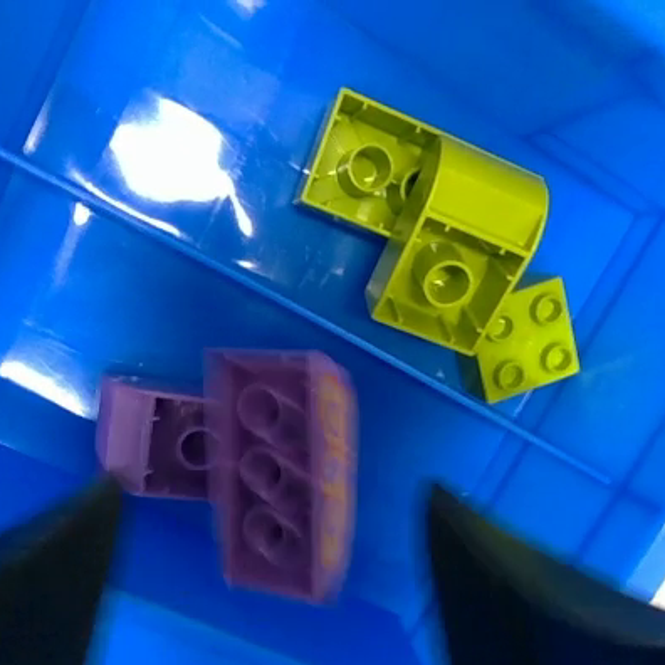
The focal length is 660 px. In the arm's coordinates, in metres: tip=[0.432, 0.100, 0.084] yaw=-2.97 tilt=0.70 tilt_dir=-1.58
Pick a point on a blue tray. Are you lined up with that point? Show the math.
Blue tray: pixel (41, 200)
Going straight down, the gripper lands at: (267, 481)
Offset right in the picture ≈ -0.060 m
Offset up in the picture ≈ 0.068 m
Picture right, in the arm's axes = (cos(yaw), sin(yaw)) = (cos(-2.97), sin(-2.97)) = (-0.985, -0.171)
Picture up, in the arm's axes = (-sin(yaw), cos(yaw)) = (0.171, -0.985)
Move = offset right × picture right + offset up × picture up = -0.060 × (-0.985, -0.171) + 0.068 × (0.171, -0.985) = (0.071, -0.057) m
Target = tip + move = (0.432, 0.100) + (0.071, -0.057) = (0.503, 0.043) m
Length of the move = √(0.071² + (-0.057)²) = 0.091 m
Lined up (within 0.02 m)? 0.091 ≥ 0.02, so no
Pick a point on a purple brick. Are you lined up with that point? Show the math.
Purple brick: pixel (153, 437)
Going straight down, the gripper lands at: (267, 481)
Offset right in the picture ≈ -0.028 m
Offset up in the picture ≈ 0.001 m
Picture right, in the arm's axes = (cos(yaw), sin(yaw)) = (cos(-2.97), sin(-2.97)) = (-0.985, -0.171)
Picture up, in the arm's axes = (-sin(yaw), cos(yaw)) = (0.171, -0.985)
Move = offset right × picture right + offset up × picture up = -0.028 × (-0.985, -0.171) + 0.001 × (0.171, -0.985) = (0.028, 0.004) m
Target = tip + move = (0.432, 0.100) + (0.028, 0.004) = (0.460, 0.104) m
Length of the move = √(0.028² + 0.004²) = 0.028 m
Lined up (within 0.02 m)? 0.028 ≥ 0.02, so no
